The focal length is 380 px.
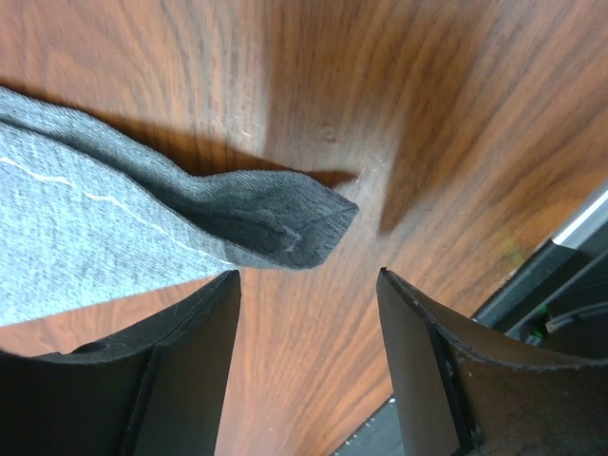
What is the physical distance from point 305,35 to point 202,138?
5.1cm

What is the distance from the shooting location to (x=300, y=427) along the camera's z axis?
33.8 centimetres

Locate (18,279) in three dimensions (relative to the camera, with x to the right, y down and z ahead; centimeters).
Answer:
(-16.3, 2.6, 20.6)

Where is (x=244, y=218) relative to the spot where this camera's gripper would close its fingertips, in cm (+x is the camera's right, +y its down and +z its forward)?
(-2.5, -2.4, 0.0)

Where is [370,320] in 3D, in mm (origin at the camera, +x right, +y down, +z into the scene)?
(31, 47, 201)

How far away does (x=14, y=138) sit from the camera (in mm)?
136

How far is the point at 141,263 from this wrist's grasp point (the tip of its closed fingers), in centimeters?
8.4

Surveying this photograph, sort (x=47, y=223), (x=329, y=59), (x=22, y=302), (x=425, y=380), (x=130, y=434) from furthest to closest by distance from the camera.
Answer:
(x=22, y=302), (x=47, y=223), (x=329, y=59), (x=425, y=380), (x=130, y=434)

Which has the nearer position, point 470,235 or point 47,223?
point 470,235

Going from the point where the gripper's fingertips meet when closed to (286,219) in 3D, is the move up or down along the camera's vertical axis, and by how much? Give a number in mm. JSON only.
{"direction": "up", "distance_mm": 23}

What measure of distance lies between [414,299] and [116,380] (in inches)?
3.17

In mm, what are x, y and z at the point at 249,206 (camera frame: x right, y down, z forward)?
(-24, -11, 146)

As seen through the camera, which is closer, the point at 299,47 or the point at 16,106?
the point at 299,47

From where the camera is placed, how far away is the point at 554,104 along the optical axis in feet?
0.361

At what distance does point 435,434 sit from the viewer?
81mm

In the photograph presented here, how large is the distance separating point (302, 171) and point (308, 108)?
2.5 centimetres

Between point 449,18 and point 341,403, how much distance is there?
26.7 centimetres

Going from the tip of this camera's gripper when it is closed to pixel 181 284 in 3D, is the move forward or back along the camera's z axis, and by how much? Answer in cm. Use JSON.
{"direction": "forward", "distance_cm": 4.9}

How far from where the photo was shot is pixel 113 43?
112 mm

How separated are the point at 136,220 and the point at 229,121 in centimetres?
6.4

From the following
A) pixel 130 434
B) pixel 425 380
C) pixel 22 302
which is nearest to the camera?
pixel 130 434

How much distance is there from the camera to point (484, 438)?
6.3cm

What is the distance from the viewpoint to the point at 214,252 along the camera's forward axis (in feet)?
0.494

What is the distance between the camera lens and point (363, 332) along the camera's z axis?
0.692 feet

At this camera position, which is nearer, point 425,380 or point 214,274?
point 425,380

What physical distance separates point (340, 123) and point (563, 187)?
82 mm

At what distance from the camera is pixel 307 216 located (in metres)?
0.143
